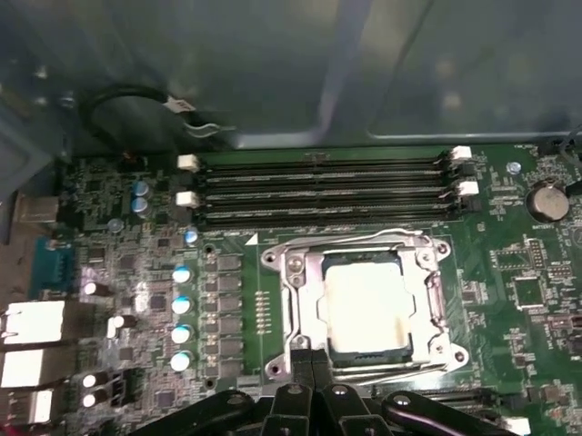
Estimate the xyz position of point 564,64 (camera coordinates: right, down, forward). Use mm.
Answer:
(116, -67, 151)

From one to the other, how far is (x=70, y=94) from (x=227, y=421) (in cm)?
14.0

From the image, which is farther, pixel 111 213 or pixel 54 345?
pixel 111 213

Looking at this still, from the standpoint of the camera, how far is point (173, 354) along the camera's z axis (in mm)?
177

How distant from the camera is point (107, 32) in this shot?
123 mm

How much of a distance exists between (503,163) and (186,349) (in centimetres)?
20.6

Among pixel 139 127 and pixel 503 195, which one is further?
pixel 503 195

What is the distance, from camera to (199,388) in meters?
0.174

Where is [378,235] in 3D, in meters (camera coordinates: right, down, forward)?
(0.049, 0.008, 0.196)

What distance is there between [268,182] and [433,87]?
0.307 ft

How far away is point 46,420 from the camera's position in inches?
6.05

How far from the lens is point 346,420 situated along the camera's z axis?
90mm

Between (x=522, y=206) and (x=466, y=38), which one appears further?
(x=522, y=206)

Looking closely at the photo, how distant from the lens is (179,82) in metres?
0.152

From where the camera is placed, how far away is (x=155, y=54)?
0.136 metres

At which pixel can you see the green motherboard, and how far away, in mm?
[126,272], 186 mm

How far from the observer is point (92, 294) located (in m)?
0.173

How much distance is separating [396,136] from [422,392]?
136mm
